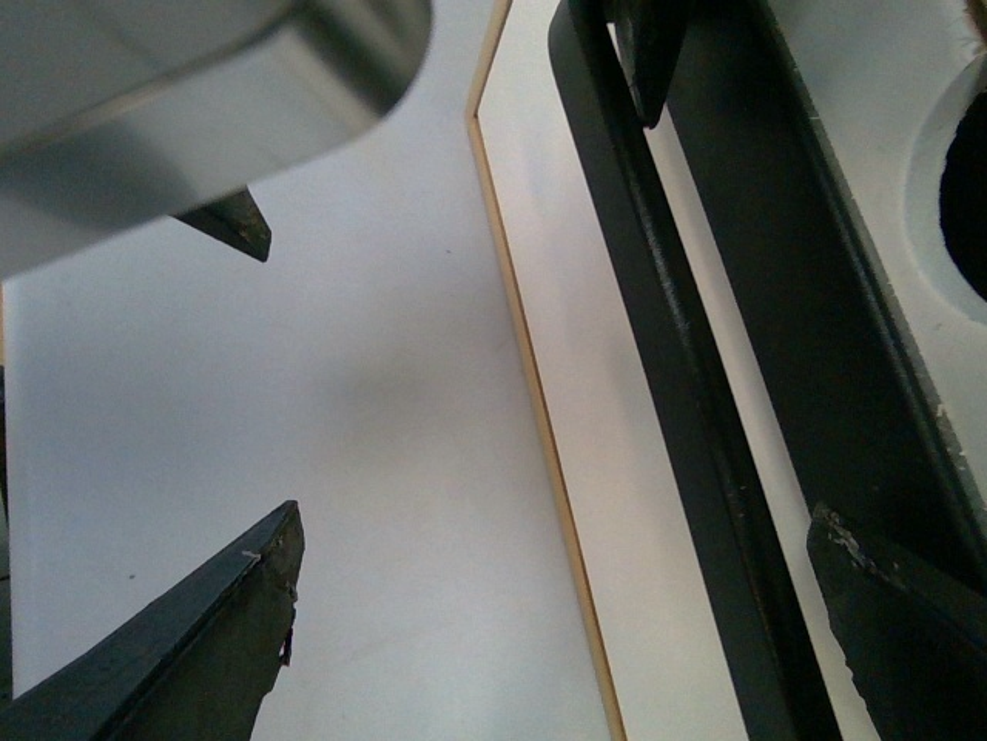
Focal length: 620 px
Q1. Camera frame question: should the TCP go up or down to point at the handle?
A1. up

Q2. need to line the fingers up with the handle, which way, left or right?
A2. right

Q3. How far ahead of the fingertips is the handle, measured along the gripper's pointing direction (centimeters)?
A3. 0.6

